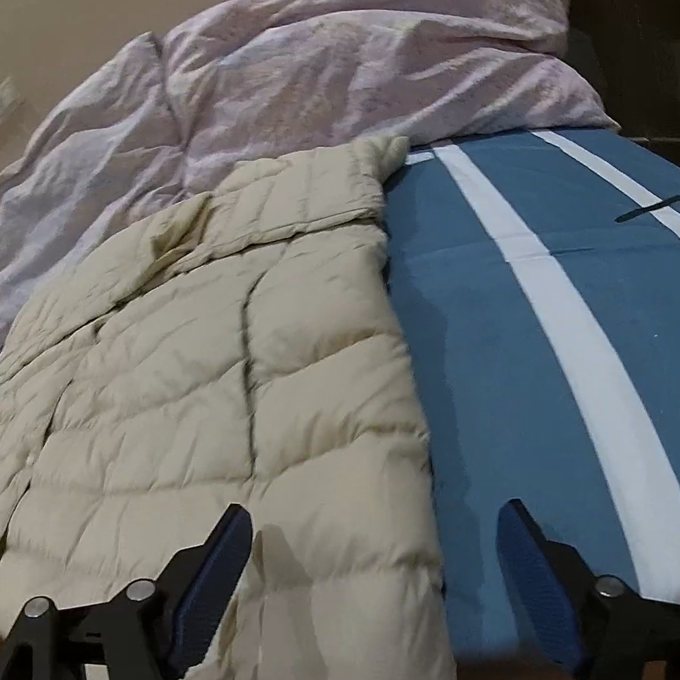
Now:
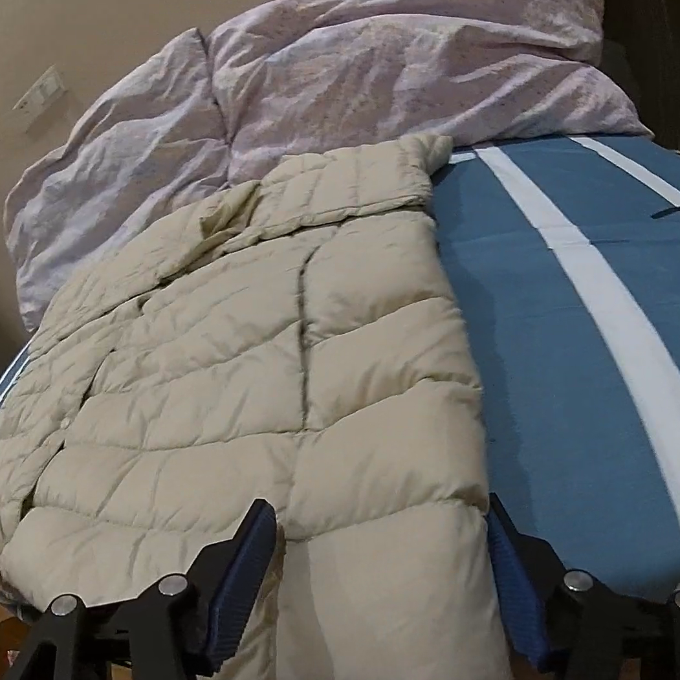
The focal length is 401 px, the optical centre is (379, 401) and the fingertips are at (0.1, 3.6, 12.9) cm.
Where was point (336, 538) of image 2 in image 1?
[286, 598]
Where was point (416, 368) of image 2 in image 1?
[359, 418]
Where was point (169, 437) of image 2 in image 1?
[127, 480]
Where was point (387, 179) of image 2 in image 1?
[338, 190]
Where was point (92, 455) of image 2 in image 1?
[57, 497]
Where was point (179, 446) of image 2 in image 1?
[137, 490]
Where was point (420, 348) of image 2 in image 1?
[363, 396]
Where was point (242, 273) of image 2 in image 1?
[190, 302]
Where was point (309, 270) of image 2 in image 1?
[253, 303]
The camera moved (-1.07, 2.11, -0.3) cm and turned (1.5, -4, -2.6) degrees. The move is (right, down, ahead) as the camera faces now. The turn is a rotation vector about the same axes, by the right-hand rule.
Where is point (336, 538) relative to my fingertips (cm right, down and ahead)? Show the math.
Same point in image 1: (286, 598)
Lens distortion: too large to triangulate
Depth: about 11.0 cm
Right of the camera = (x - centre x) * depth / focal length = (336 - 379) * 11.0 / 401 = -1.2 cm
Down from the camera = (y - centre y) * depth / focal length = (538 - 401) * 11.0 / 401 = 3.8 cm
From the fingertips = (right, down, depth) - fingertips = (-1.2, 3.8, 11.0) - (0.1, 3.6, 12.9) = (-1.3, 0.2, -1.9) cm
Between the fingers? yes
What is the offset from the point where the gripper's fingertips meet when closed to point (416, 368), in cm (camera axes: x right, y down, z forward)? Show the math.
Same point in image 1: (359, 418)
Lens distortion: small
With the camera's turn undone = (359, 418) rotated by (-1.5, 4, 2.6) degrees = (386, 428)
Disparity in y = 428 - 368 = 60 px
Pixels from centre = 428 - 401 = 27 px
Depth = (focal length * move down - pixels from centre * move ahead) / disparity = (401 * 2.11 - 27 * (-0.3)) / 60 = (846.11 - (-8.1)) / 60 = 854.21 / 60 = 14.2 cm
Right of the camera = (x - centre x) * depth / focal length = (416 - 379) * 14.2 / 401 = 1.3 cm
Down from the camera = (y - centre y) * depth / focal length = (368 - 401) * 14.2 / 401 = -1.2 cm
From the fingertips = (right, down, depth) - fingertips = (1.3, -1.2, 14.2) - (0.1, 3.6, 12.9) = (1.2, -4.8, 1.3) cm
Between the fingers? no
